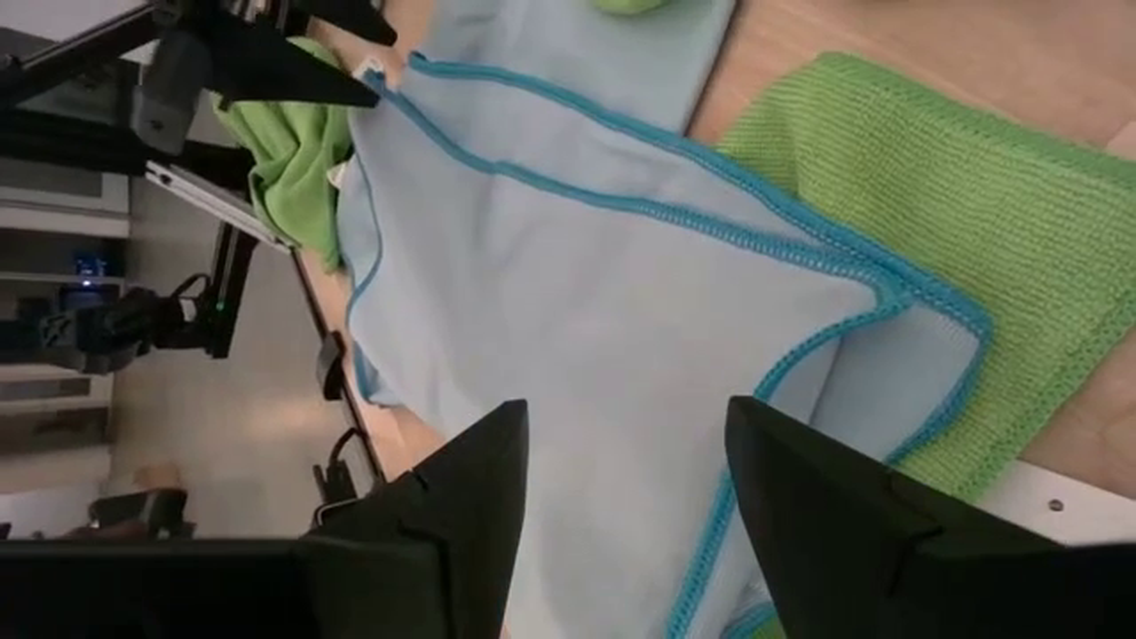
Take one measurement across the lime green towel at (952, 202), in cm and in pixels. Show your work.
True size: about 10.3 cm
Edge pixels: (872, 62), (1065, 400)
Apparent size = sqrt((1065 - 872)^2 + (400 - 62)^2) = 389 px
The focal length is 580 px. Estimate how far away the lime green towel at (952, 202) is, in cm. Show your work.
Distance from the camera = focal length * true size / apparent size = 580 * 10.3 / 389 = 15.4 cm
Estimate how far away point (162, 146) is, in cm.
26.4
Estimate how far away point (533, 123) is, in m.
0.279
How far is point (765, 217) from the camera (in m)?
0.188
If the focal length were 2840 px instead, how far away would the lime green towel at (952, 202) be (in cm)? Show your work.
Distance from the camera = focal length * true size / apparent size = 2840 * 10.3 / 389 = 75.2 cm
